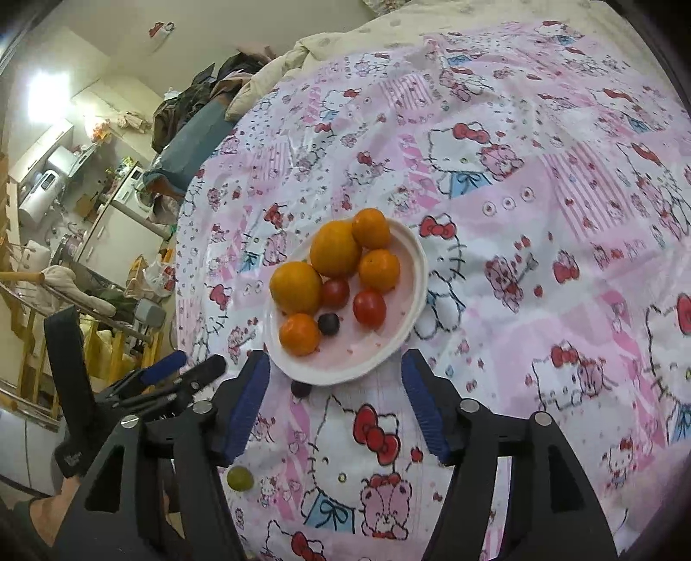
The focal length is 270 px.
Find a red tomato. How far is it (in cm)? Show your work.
Pixel: (368, 302)
Edges: (363, 325), (376, 291)
Apparent size = √((376 - 363)² + (325 - 291)²) = 36 px
Real size ≈ 3.4 cm
Depth = focal length · real size / apparent size = 270 · 3.4 / 36 = 25.5 cm
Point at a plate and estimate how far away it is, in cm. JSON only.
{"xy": [344, 357], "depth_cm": 25.7}
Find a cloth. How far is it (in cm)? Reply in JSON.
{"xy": [557, 306], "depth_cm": 16.8}
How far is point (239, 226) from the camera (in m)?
0.466
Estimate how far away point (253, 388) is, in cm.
9.3
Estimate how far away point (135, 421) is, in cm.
5.9
